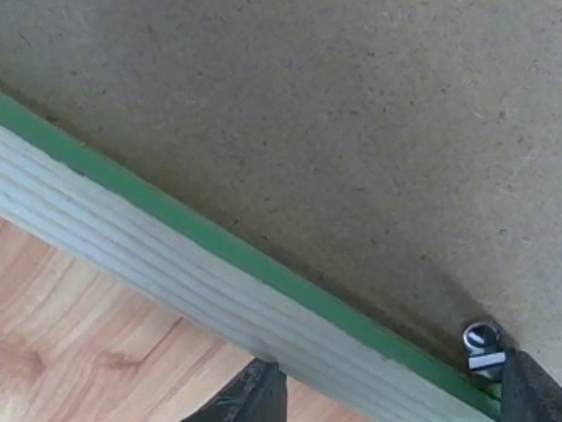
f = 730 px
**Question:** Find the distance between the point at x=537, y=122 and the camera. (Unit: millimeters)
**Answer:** Approximately 118 millimeters.

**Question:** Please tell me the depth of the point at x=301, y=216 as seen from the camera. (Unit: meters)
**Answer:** Approximately 0.132 meters.

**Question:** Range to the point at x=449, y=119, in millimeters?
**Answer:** Approximately 120 millimeters.

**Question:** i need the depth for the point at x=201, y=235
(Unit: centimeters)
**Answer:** Approximately 13.0 centimeters.

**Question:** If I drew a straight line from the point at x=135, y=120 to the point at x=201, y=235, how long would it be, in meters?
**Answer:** Approximately 0.022 meters.

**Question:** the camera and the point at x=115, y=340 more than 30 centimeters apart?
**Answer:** No.

